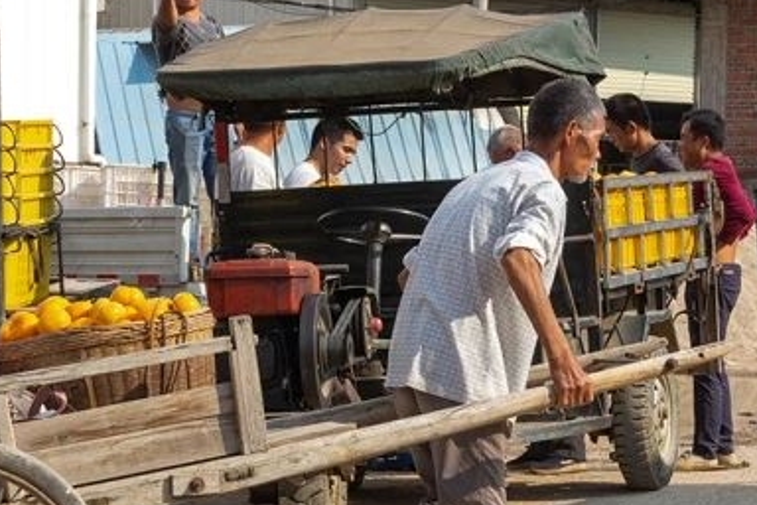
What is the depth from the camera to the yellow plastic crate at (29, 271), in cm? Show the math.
Edge pixels: (29, 233), (29, 306)
True size across the line of sight: about 33.8 cm
Apparent size = 306 - 233 = 73 px
Focal length: about 2360 px
Depth = focal length * true size / apparent size = 2360 * 33.8 / 73 = 1092.7 cm
